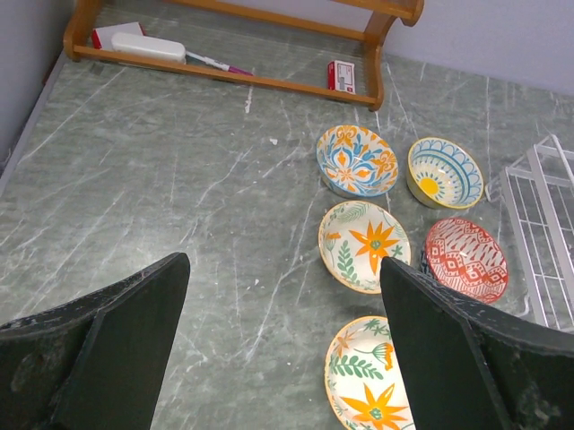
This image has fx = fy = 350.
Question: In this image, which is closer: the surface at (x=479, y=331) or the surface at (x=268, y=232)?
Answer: That's the surface at (x=479, y=331).

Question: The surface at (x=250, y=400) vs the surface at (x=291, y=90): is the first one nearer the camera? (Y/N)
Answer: Y

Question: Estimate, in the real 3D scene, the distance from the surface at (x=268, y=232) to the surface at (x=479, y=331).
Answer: About 40.0 cm, straight-line.

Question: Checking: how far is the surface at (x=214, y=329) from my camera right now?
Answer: The depth is 39.8 cm.

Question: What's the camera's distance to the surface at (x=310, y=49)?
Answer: Roughly 64.9 cm.

